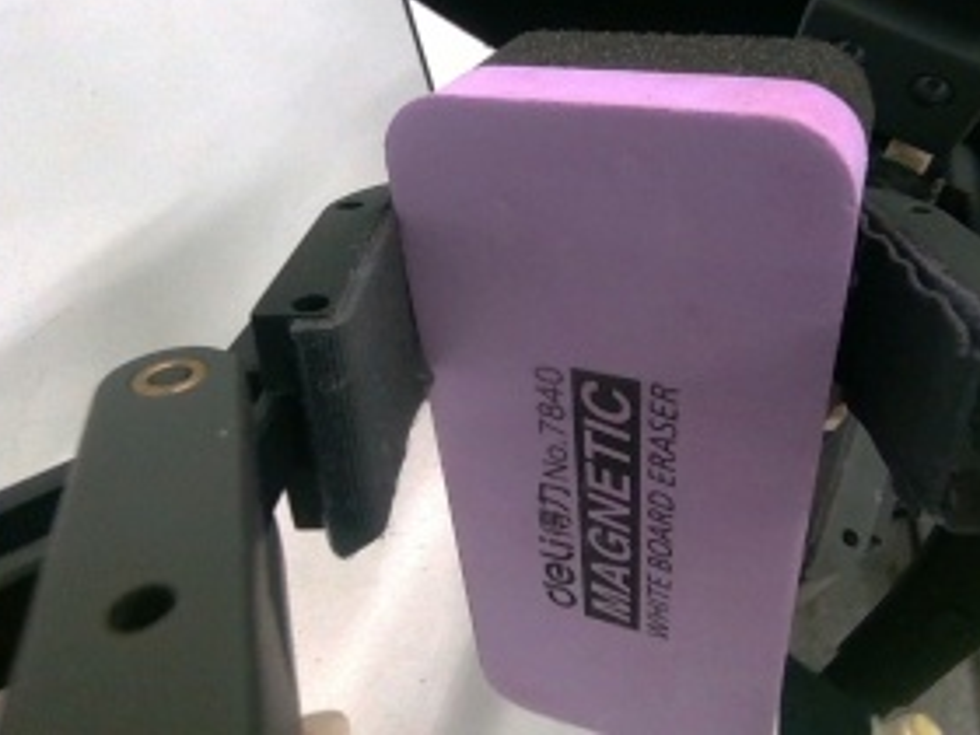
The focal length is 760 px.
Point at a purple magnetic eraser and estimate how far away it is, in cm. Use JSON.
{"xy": [624, 201], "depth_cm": 8.5}
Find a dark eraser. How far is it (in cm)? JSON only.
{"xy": [796, 61], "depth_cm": 9.3}
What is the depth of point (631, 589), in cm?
11.0
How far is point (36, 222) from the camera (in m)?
0.159
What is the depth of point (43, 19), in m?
0.161
